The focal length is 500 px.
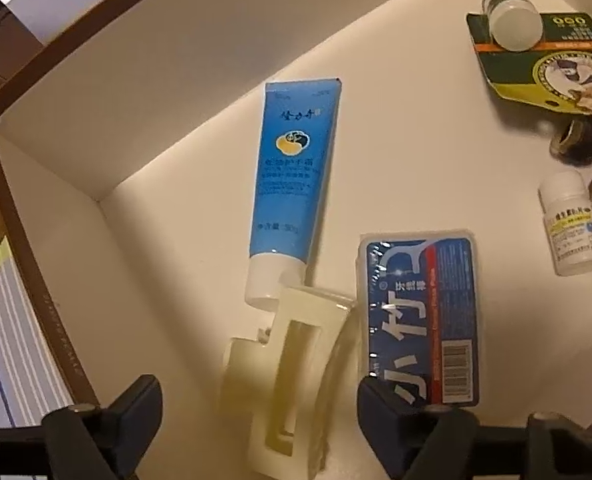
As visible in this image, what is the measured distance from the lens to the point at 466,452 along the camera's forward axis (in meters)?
0.078

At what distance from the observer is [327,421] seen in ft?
0.702

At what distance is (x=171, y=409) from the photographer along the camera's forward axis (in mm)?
193

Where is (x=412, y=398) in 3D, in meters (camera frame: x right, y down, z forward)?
(0.050, 0.066, 0.198)

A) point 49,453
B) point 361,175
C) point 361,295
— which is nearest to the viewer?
point 49,453

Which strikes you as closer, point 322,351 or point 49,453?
point 49,453

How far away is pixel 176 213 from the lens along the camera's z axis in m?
0.283

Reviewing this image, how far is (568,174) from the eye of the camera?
22.3cm

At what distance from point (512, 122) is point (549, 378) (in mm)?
140

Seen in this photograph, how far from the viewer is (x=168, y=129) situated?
28.5 cm

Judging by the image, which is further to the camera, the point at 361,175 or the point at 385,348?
the point at 361,175

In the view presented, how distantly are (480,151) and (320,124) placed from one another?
0.090m

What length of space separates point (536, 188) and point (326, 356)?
0.480 feet

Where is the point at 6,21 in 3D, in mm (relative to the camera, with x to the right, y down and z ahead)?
(-175, -138, 248)

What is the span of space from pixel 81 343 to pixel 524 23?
10.80 inches

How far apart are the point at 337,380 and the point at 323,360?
22 mm

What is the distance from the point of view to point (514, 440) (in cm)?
8.2

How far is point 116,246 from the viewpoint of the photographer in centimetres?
27.3

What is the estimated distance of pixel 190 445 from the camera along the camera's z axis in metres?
0.184

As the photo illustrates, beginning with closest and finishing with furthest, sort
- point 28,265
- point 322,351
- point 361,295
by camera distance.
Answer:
point 28,265 → point 322,351 → point 361,295

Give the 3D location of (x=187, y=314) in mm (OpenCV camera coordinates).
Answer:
(-58, 40, 263)

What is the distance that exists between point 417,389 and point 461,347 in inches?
1.02
